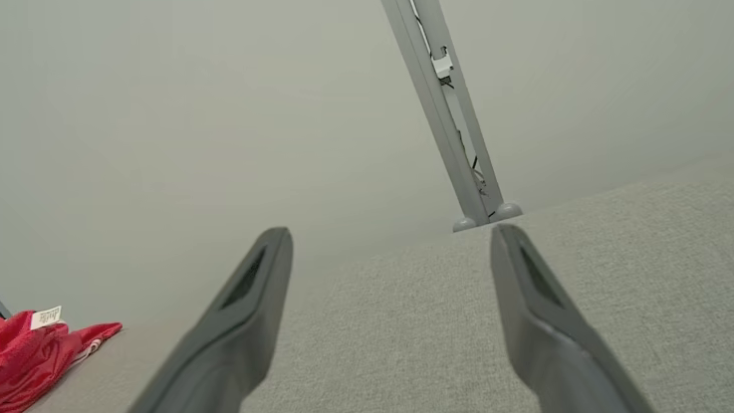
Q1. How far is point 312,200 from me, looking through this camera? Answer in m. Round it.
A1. 0.81 m

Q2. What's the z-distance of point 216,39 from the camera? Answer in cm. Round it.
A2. 72 cm

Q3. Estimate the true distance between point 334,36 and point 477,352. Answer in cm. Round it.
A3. 52 cm

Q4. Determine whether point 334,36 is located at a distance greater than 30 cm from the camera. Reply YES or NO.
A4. YES

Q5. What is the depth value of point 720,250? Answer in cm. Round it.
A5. 30 cm

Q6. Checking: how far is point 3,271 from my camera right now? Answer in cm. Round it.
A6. 98 cm

